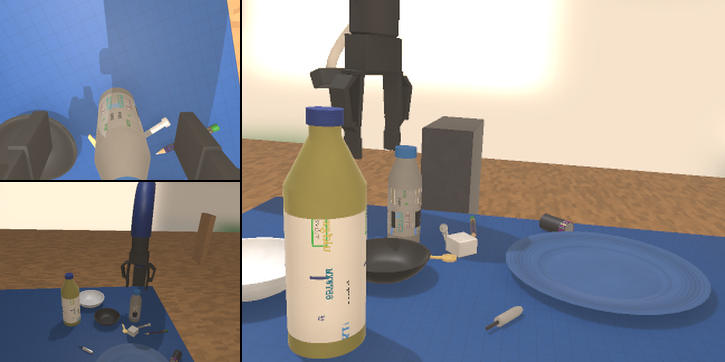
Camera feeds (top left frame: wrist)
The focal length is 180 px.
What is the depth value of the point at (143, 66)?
Along the camera's viewing axis, the point at (143, 66) is 219 mm out.
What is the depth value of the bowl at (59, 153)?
Along the camera's viewing axis, the bowl at (59, 153) is 257 mm out.
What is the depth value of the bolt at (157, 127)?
Along the camera's viewing axis, the bolt at (157, 127) is 246 mm out.
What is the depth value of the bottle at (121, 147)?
Along the camera's viewing axis, the bottle at (121, 147) is 135 mm out.
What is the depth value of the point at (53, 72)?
Along the camera's viewing axis, the point at (53, 72) is 213 mm out.
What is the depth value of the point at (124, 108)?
Along the camera's viewing axis, the point at (124, 108) is 181 mm out.
